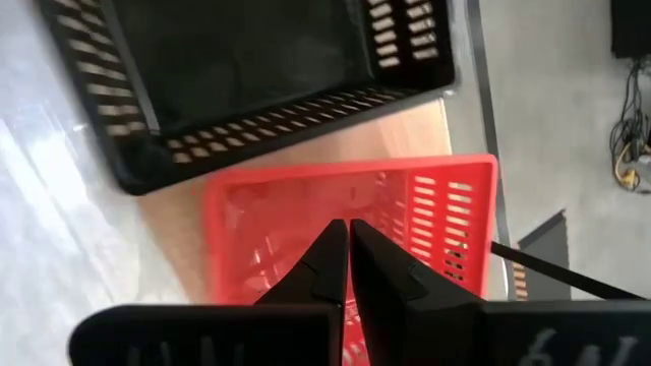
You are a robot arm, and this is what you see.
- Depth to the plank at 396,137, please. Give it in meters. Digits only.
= 0.23
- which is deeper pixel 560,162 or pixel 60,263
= pixel 560,162
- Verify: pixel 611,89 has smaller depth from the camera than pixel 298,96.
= no
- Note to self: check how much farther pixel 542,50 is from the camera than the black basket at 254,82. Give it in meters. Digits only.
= 1.38
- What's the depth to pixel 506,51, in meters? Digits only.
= 1.45
